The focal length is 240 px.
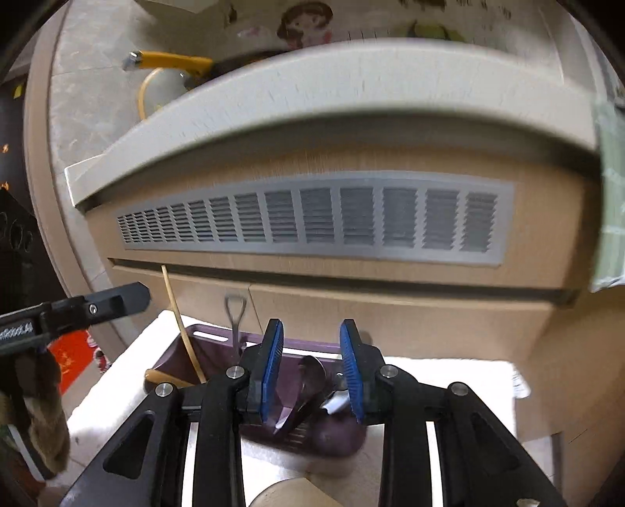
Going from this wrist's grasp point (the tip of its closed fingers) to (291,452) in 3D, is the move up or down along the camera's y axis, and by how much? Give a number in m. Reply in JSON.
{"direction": "down", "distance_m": 0.145}

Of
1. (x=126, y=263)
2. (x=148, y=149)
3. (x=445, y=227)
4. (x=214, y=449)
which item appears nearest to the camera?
(x=214, y=449)

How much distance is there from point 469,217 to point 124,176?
1.426 feet

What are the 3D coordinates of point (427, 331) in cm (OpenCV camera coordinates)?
(13.4, 7.7, 24.4)

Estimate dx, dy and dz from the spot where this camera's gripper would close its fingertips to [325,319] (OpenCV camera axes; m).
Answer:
(0.017, 0.030, 0.155)

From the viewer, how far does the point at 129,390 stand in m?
0.247

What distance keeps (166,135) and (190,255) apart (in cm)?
16.9

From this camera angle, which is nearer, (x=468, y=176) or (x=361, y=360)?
(x=361, y=360)

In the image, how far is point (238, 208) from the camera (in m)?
0.244

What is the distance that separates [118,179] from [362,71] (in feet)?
1.214

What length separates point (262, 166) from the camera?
214 millimetres

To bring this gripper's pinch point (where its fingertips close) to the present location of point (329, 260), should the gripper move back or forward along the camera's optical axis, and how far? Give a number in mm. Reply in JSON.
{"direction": "forward", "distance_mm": 111}

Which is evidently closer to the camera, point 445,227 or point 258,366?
point 258,366

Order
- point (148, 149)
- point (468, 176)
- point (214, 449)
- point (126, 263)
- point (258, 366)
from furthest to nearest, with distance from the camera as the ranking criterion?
1. point (126, 263)
2. point (148, 149)
3. point (468, 176)
4. point (258, 366)
5. point (214, 449)

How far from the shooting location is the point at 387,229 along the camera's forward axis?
8.09 inches

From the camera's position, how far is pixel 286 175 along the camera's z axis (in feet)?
0.691

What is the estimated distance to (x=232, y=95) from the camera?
16.0 centimetres

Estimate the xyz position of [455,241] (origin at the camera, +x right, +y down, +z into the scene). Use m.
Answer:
(0.130, -0.021, 0.187)

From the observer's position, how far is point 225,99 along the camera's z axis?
16.3 centimetres

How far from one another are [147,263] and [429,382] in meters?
0.495

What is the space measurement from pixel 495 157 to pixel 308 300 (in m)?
0.245

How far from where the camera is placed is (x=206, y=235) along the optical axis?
27.9 centimetres

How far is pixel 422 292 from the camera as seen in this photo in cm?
23.8

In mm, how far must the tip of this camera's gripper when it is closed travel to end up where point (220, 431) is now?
85

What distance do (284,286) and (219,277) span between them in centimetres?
10.4

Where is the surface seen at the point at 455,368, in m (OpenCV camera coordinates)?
(0.177, 0.128, 0.236)
